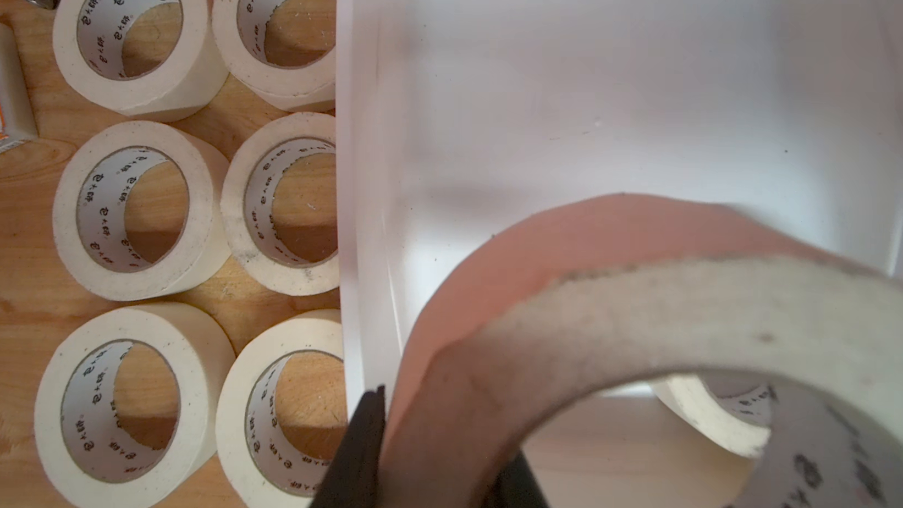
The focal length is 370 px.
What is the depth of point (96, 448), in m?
0.246
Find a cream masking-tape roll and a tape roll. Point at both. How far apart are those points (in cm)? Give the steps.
Cream masking-tape roll: at (131, 147), depth ≈ 25.6 cm
Tape roll: at (109, 475), depth ≈ 23.5 cm
Offset in the image plane ≈ 19.8 cm
Depth offset = 25.6 - 23.5 = 2.1 cm
Distance = √(offset in the image plane² + depth offset²) = √(19.8² + 2.1²) = 19.9 cm
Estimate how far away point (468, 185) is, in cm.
26.9
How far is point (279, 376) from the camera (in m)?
0.264
